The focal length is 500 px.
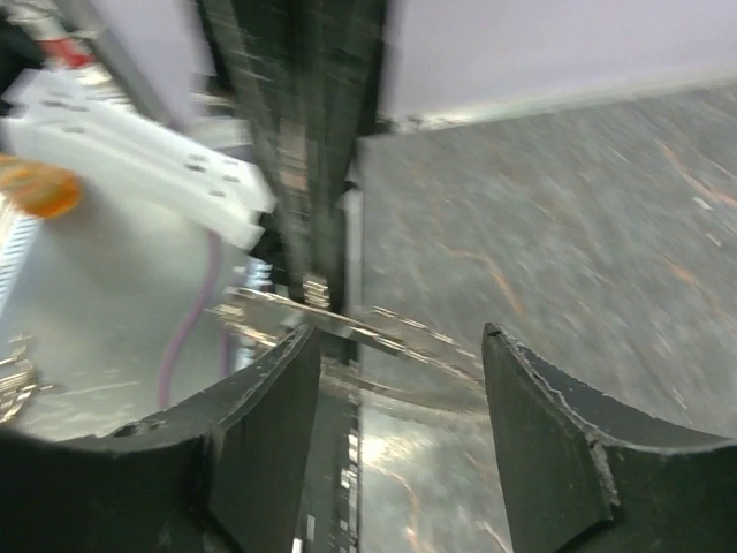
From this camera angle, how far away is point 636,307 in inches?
18.43

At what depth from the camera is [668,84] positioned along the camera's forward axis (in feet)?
1.993

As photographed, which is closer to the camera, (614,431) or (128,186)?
(614,431)

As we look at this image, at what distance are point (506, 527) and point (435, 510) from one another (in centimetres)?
5.9

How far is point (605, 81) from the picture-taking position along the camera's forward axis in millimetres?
672

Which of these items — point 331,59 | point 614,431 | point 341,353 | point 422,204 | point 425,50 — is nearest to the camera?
point 614,431

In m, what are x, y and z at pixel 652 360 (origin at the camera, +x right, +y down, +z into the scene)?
(0.262, 0.077, 0.439)

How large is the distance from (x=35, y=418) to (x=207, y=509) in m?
0.605

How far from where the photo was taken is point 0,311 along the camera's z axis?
25.75 inches

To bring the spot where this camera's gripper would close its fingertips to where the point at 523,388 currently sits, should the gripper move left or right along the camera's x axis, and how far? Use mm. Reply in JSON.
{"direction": "right", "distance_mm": 22}

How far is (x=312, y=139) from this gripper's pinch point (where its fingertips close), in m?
0.070

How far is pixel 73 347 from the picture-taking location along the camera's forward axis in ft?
1.965

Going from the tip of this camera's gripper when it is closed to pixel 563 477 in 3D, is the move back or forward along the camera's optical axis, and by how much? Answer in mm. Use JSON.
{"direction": "back", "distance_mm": 73}

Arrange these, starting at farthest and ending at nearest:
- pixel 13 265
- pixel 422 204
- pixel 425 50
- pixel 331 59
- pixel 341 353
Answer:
pixel 13 265, pixel 425 50, pixel 422 204, pixel 341 353, pixel 331 59

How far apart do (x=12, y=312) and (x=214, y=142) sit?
0.338 metres

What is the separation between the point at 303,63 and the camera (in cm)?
15.9

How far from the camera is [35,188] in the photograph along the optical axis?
682mm

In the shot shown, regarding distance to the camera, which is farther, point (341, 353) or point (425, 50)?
point (425, 50)

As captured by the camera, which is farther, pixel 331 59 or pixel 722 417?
pixel 722 417

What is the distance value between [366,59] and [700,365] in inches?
16.89

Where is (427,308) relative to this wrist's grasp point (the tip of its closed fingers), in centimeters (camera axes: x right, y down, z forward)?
(5.3, 1.6, 37.3)

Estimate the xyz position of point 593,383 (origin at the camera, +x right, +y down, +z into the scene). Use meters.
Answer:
(0.207, 0.098, 0.441)

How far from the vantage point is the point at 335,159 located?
16.9 centimetres

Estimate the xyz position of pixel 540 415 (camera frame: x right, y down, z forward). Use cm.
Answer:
(3.1, 2.5, 8.8)

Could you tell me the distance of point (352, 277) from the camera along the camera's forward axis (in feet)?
1.854

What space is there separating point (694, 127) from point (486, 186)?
0.849 feet
